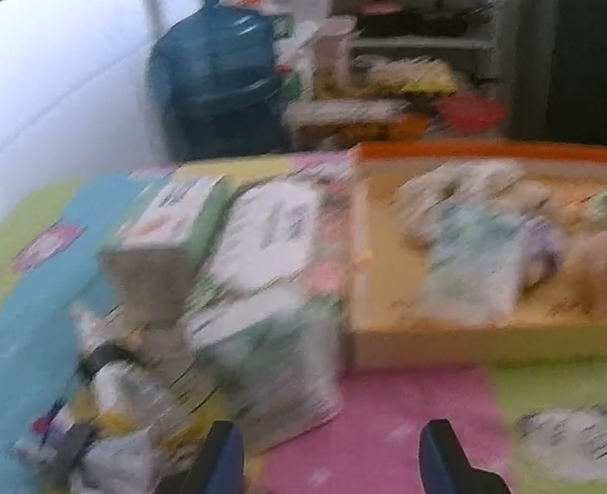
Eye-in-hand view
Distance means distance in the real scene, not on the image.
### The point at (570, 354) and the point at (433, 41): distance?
roughly 1929 millimetres

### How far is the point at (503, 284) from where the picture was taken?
roughly 254 millimetres

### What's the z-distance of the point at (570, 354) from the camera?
roughly 235 millimetres

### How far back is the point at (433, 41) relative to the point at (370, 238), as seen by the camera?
roughly 1505 millimetres

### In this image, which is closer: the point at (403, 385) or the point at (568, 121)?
the point at (403, 385)

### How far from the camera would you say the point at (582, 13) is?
roughly 1479 millimetres

